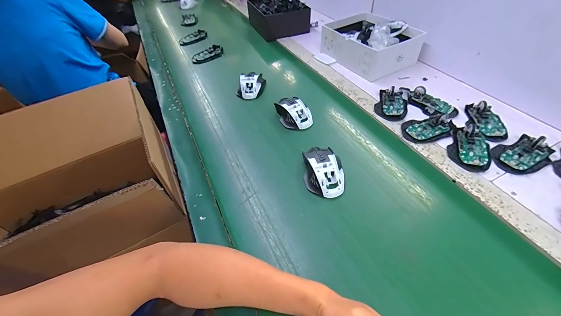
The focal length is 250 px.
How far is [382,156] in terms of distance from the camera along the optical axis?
50.1 centimetres

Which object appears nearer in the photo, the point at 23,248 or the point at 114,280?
the point at 114,280

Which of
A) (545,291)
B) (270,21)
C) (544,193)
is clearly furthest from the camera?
(270,21)

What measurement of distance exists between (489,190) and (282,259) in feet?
1.25

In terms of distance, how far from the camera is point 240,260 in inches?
12.45

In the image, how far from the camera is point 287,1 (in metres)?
0.91

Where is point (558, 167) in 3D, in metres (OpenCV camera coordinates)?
(0.514, 0.017, 0.454)

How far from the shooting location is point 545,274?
0.35 metres

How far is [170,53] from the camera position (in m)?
0.88

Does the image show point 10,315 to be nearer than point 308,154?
Yes

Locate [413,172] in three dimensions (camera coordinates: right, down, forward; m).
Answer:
(0.256, 0.028, 0.472)

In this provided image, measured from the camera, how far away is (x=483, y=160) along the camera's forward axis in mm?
463

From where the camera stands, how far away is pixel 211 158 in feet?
1.74

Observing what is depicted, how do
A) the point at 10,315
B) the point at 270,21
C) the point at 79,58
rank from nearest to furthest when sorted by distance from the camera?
the point at 10,315
the point at 79,58
the point at 270,21

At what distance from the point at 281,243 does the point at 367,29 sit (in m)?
0.70

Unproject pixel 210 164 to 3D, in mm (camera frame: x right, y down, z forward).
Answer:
(-147, 14, 520)

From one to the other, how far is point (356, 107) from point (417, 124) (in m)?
0.14

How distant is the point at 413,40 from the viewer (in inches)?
26.45

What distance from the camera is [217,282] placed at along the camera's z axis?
30.5 centimetres

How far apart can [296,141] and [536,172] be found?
1.473ft

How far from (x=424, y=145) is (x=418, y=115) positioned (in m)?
0.10

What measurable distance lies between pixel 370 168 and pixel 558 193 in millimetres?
308

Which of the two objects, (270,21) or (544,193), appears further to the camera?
(270,21)
